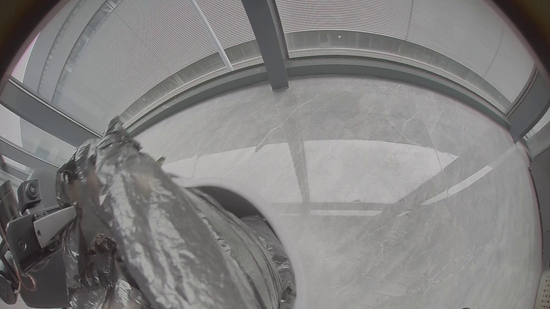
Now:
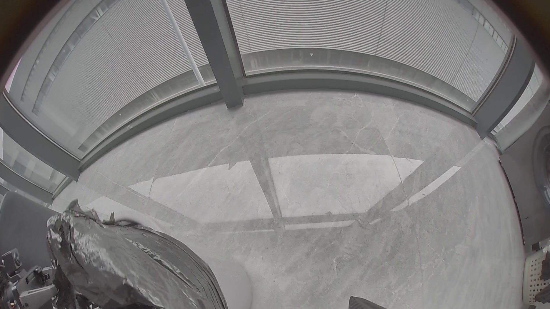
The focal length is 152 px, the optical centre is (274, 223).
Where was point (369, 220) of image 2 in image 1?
[414, 210]
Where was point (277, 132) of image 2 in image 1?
[328, 116]
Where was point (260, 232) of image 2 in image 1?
[314, 213]
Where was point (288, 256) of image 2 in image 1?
[339, 237]
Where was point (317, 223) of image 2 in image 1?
[368, 208]
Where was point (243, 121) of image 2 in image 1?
[291, 103]
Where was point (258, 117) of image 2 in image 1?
[307, 100]
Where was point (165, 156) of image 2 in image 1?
[209, 135]
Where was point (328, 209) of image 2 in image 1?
[379, 196]
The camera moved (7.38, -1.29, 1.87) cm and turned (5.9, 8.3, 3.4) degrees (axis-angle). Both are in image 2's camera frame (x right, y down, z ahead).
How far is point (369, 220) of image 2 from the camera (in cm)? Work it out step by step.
Match in image 1: (414, 210)
Lens distortion: too large to triangulate
Estimated depth ≈ 32.8 cm
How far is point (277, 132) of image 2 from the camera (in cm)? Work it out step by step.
Match in image 1: (328, 116)
Lens distortion: too large to triangulate
Estimated depth ≈ 42.2 cm
